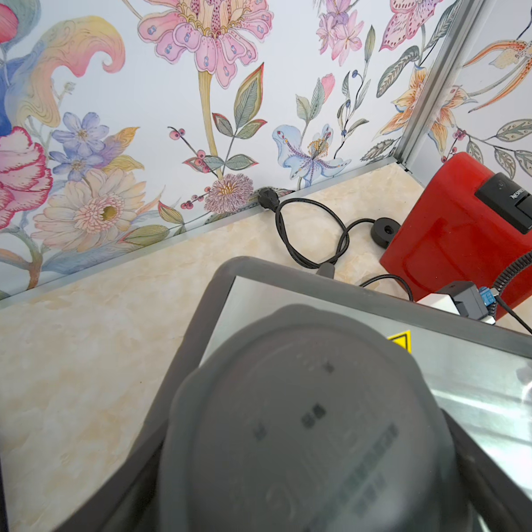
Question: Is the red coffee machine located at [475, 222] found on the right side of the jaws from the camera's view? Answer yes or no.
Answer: yes

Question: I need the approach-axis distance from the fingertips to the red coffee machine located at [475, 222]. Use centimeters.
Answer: 29.1cm

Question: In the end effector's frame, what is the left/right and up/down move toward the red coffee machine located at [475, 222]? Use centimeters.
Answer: 20.7cm to the right, 4.3cm down

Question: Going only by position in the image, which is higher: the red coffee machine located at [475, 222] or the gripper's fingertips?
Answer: the red coffee machine located at [475, 222]

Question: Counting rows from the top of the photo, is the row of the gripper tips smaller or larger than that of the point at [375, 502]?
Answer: smaller

